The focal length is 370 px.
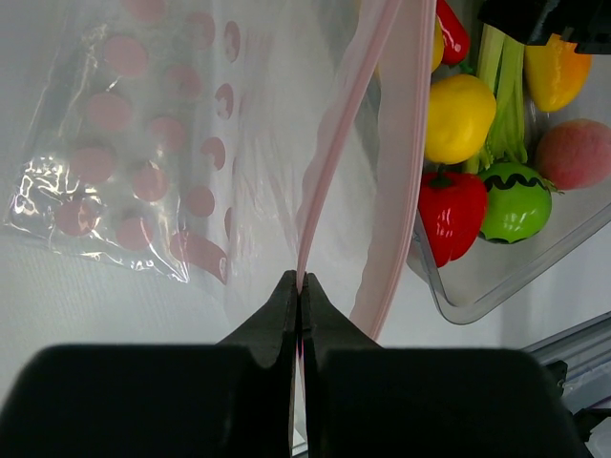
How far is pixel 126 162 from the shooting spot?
0.281 metres

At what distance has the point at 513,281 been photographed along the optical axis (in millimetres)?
354

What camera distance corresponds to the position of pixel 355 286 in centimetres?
39.3

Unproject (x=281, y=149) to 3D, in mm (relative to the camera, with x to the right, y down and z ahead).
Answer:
(-23, -73, 328)

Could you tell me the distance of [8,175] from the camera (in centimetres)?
25.5

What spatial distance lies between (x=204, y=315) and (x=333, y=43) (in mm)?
266

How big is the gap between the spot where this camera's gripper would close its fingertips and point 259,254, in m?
0.198

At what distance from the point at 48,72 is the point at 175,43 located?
0.285ft

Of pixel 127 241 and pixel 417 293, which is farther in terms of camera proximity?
pixel 417 293

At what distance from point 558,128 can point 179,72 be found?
379 mm

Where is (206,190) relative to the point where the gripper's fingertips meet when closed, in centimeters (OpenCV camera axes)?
(-8.1, -5.4, 15.9)

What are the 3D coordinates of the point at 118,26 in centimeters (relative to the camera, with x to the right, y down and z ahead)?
(-13.1, -14.4, 25.6)

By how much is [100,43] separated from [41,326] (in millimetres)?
218

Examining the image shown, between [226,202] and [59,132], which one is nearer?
[59,132]

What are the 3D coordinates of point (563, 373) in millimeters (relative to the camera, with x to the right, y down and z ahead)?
(407, 224, 583)

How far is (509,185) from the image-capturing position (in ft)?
1.151

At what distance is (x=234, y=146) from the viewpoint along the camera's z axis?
0.309 metres

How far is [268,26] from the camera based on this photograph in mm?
295

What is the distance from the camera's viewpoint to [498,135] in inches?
14.58

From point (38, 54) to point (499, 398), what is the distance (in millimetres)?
317

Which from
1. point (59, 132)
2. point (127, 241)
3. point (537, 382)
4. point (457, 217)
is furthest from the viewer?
point (457, 217)

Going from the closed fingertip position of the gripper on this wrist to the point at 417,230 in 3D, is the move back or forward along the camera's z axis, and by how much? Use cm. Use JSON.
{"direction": "forward", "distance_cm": 15.1}

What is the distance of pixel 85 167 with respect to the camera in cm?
27.1

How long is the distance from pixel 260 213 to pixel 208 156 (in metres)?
0.066

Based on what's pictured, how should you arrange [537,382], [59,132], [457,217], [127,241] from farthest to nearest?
[457,217] > [127,241] > [59,132] > [537,382]

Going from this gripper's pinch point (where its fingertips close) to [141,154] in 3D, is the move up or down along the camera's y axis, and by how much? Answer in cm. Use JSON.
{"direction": "up", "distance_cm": 7.9}
